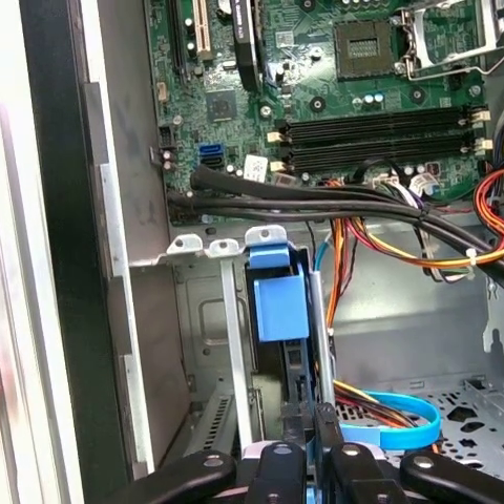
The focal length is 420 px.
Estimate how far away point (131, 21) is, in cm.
28.0
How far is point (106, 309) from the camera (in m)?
0.159
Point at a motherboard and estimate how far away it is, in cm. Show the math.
Position in the image: (277, 91)
Opposite edges: (155, 99), (484, 99)
Apparent size = 484 − 155 = 329 px
Actual size ≈ 24.6 cm
Distance from the camera = focal length × actual size ÷ apparent size = 420 × 24.6 ÷ 329 = 31.4 cm
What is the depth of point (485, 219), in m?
0.271
